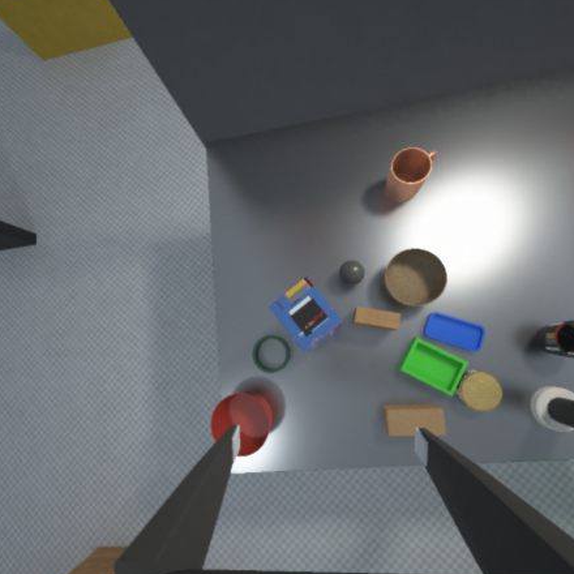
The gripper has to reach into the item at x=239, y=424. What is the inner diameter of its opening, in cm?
13.7 cm
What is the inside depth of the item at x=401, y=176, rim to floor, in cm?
8.5 cm
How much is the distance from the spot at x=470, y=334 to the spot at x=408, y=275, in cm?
19.2 cm
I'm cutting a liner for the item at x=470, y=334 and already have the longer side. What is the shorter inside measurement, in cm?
5.2 cm
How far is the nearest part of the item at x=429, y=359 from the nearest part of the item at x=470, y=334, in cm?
1.5 cm
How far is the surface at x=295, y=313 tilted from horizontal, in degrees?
0°
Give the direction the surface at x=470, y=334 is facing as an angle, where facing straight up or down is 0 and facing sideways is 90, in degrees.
1°
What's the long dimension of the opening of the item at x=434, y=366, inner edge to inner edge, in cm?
10.5 cm
